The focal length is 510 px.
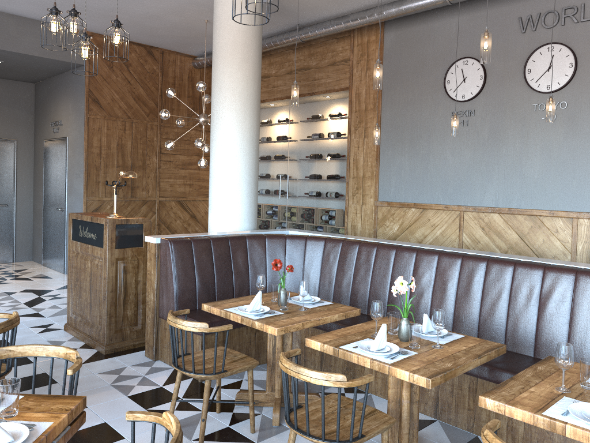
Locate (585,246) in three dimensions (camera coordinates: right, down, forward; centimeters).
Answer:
(311, 50, 547)

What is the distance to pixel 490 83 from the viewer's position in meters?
6.24

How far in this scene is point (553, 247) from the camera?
570cm

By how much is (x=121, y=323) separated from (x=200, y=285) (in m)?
0.97

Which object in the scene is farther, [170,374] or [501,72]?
[501,72]

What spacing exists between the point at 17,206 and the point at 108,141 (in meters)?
2.87

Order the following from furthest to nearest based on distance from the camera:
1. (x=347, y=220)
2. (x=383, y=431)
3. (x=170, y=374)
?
1. (x=347, y=220)
2. (x=170, y=374)
3. (x=383, y=431)

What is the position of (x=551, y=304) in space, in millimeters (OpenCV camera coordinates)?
(1809, 740, 3597)

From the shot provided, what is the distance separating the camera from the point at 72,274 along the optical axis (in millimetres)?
5553

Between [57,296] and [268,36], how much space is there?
16.7 ft

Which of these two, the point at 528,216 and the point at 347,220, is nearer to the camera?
the point at 528,216

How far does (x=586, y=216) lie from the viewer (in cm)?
540

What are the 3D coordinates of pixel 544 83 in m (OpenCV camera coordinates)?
(2.82, -1.31, 5.77)

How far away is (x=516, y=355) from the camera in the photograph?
3.67 metres

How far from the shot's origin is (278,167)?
9.04m

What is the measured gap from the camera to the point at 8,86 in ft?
32.1

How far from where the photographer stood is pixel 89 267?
17.0ft

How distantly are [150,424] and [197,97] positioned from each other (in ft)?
23.9

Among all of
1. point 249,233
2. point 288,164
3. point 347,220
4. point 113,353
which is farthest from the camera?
point 288,164

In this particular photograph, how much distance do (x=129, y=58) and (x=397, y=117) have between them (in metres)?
4.79

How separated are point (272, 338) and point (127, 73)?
6.54 metres

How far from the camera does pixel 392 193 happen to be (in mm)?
7266

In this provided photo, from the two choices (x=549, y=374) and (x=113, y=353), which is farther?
(x=113, y=353)
